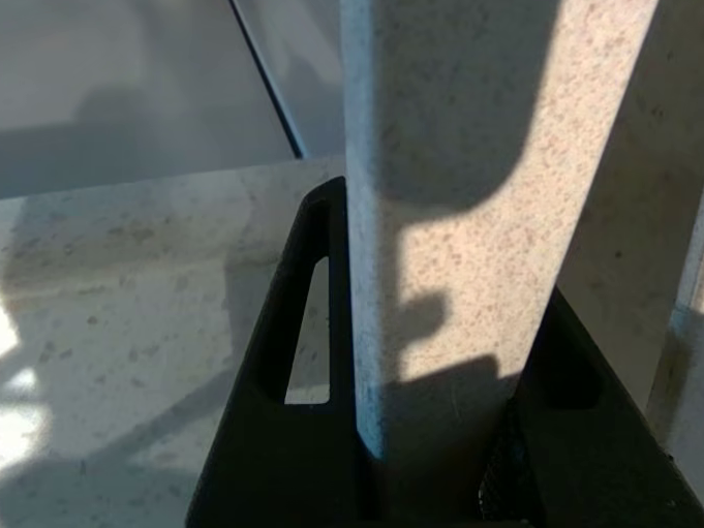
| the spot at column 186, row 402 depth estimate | 15.2 cm. |
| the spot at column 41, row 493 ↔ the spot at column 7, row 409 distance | 2.7 cm. |
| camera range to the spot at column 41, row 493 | 15.6 cm. |
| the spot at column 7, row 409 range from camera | 14.0 cm. |
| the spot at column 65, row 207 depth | 14.3 cm. |
